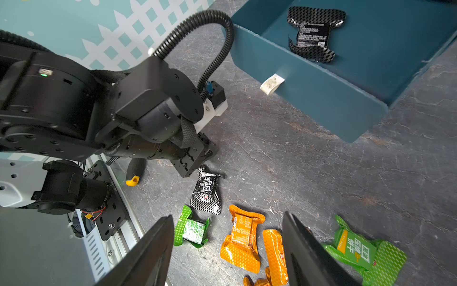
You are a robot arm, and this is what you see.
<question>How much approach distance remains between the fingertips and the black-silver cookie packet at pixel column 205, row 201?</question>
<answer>~175 mm</answer>
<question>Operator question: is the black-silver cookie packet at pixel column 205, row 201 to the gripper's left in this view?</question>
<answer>yes</answer>
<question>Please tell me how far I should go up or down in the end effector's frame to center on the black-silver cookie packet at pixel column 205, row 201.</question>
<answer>down by 165 mm</answer>
